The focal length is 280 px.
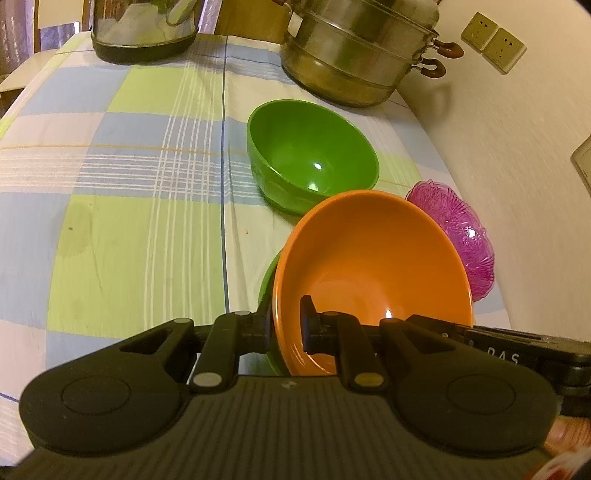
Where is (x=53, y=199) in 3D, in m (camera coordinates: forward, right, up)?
(0.221, -0.263, 0.038)

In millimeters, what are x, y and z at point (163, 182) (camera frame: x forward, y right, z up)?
(285, -142, 59)

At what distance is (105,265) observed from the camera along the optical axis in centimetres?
21.9

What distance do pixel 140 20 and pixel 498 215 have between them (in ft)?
2.395

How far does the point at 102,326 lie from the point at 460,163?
2.158ft

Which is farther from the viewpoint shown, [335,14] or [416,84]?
[416,84]

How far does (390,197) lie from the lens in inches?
7.00

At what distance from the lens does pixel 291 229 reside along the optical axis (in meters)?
0.309

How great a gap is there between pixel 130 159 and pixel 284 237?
0.209 m

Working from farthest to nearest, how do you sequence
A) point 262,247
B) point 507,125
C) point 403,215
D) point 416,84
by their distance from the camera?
point 416,84
point 507,125
point 262,247
point 403,215

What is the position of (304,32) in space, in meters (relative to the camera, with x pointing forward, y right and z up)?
(0.390, 0.027, 0.355)

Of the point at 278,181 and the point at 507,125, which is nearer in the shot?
the point at 278,181

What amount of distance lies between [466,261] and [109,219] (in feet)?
1.551

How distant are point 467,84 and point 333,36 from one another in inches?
13.10

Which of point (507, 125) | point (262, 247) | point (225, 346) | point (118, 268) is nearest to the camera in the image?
point (225, 346)

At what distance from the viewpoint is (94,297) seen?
0.657 ft

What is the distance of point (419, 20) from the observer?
0.320 meters

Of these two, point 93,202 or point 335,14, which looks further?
point 335,14

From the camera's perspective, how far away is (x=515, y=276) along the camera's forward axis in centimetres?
36.7

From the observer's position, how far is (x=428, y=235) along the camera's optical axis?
18.6 cm

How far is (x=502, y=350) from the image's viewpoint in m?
0.104

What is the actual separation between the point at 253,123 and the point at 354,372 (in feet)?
0.857

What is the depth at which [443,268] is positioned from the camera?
0.609 ft
